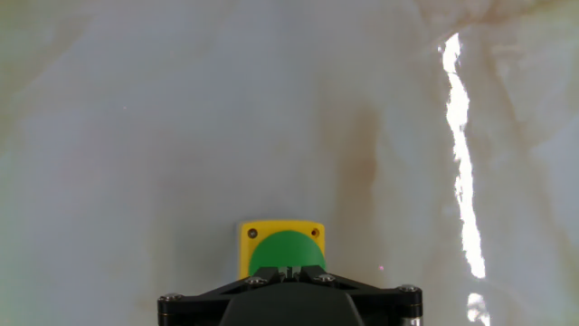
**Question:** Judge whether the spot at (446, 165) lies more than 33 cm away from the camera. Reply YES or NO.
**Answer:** YES.

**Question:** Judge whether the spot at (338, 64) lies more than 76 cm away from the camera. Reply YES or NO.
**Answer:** NO.

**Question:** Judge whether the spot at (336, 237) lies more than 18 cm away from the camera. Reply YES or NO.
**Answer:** YES.

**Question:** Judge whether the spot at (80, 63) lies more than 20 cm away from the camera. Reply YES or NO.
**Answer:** YES.

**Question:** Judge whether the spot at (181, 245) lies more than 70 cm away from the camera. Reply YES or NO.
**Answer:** NO.

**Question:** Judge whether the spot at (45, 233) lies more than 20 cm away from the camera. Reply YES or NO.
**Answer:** YES.

